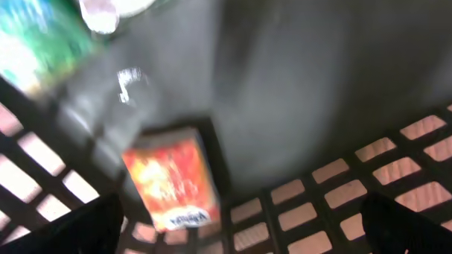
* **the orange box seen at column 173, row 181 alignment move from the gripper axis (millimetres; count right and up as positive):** [-45, -38]
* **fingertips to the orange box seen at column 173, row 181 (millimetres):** 84
